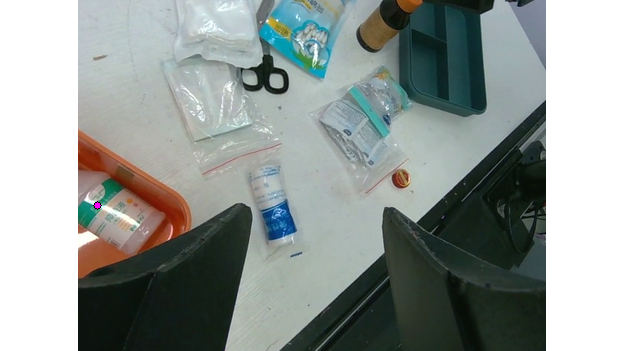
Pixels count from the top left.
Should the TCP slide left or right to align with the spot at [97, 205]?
Left
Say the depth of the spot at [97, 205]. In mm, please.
Around 251 mm
